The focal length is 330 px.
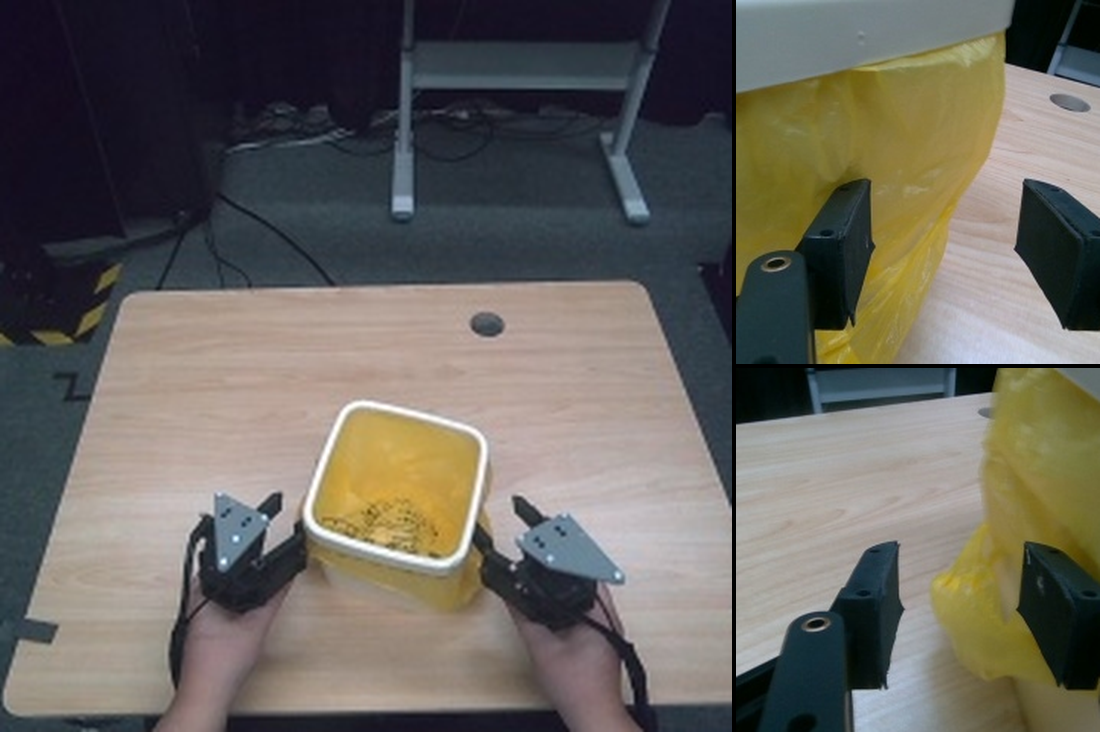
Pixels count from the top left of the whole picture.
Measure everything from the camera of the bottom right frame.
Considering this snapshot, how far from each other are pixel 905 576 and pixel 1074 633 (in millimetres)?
156

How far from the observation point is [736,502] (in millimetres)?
285

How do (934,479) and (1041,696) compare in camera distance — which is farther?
(934,479)

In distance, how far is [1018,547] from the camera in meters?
0.124

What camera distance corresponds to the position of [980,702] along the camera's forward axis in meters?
0.157

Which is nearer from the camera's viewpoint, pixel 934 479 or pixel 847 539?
pixel 847 539

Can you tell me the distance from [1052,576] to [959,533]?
17.7 centimetres

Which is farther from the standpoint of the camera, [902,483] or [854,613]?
[902,483]

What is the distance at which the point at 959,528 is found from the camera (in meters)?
0.261

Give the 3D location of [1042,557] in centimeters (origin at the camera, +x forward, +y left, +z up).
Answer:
(8.9, -3.4, -0.2)

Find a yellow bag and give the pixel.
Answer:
(1064, 505)

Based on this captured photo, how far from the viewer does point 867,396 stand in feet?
5.714

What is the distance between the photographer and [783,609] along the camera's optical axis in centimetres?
20.0

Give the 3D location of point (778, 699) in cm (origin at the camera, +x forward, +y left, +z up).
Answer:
(4.9, 2.1, -2.2)

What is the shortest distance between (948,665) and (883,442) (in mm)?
286

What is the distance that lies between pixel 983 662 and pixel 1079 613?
65 millimetres

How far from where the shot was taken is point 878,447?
1.210 feet

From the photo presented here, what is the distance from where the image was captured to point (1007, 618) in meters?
0.123
